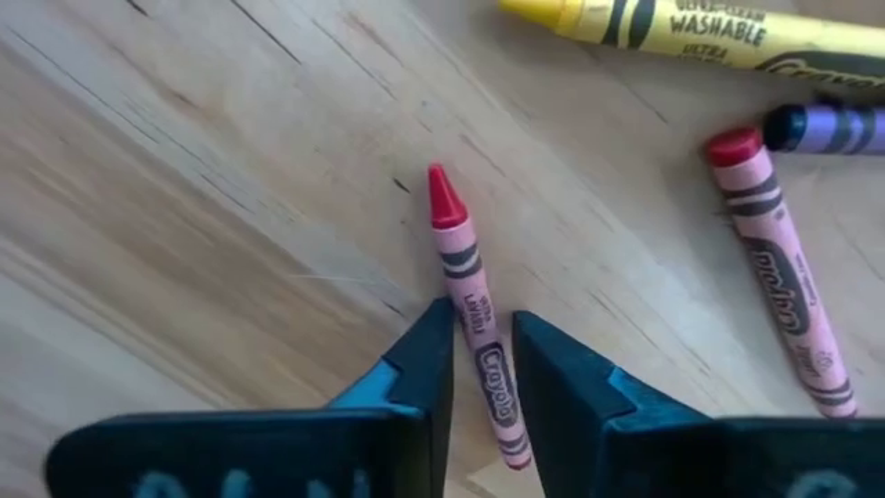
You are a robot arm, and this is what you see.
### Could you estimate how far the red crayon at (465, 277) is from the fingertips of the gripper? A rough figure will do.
2 cm

